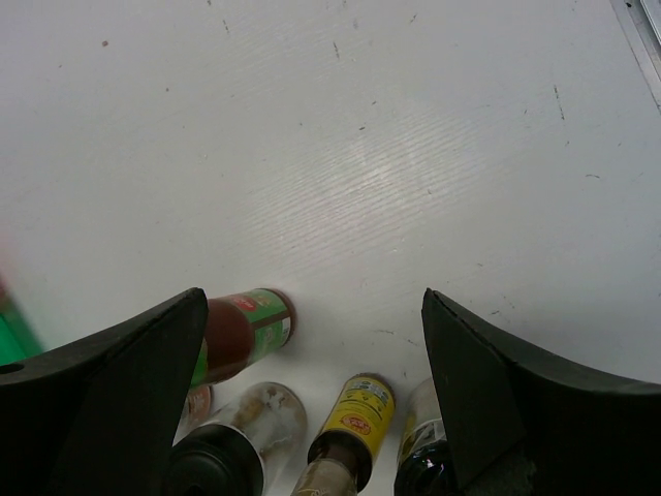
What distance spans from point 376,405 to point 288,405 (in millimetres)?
88

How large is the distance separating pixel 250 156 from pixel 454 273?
194mm

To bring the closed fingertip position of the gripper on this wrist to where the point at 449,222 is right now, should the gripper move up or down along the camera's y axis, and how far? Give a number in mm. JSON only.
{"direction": "up", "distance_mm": 40}

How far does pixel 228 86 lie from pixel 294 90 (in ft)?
0.202

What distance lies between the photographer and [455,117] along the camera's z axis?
0.304 meters

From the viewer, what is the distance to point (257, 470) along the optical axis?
0.248 metres

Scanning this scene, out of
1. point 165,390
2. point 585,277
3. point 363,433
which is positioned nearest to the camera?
point 165,390

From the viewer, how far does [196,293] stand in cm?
13.9

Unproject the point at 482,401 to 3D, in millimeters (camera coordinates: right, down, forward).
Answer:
(34, 33, 91)

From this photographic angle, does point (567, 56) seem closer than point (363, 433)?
No

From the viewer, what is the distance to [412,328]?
0.313 m

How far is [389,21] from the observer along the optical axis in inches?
12.46

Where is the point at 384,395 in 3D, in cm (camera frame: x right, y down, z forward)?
(3.9, 10.2, 29.2)

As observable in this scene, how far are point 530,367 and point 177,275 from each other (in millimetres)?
337

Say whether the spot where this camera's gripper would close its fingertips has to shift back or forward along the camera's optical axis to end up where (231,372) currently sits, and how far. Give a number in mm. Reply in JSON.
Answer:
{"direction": "forward", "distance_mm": 93}

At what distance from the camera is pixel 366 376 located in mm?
315

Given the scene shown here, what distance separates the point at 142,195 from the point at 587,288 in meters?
0.376

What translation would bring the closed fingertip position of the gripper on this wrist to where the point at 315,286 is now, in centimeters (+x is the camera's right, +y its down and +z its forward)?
(-0.6, 1.0, 18.3)

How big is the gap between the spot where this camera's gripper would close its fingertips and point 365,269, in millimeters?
176

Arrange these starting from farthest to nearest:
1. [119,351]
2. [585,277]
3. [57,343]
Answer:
[57,343] > [585,277] > [119,351]

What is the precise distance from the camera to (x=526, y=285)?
293 mm

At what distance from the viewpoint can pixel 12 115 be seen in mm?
410

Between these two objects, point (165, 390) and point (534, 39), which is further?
point (534, 39)

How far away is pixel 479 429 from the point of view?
0.306ft

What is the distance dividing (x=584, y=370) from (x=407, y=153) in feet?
0.840

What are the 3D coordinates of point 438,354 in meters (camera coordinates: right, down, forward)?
(0.034, 0.032, 0.128)

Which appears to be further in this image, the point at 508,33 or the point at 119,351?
the point at 508,33
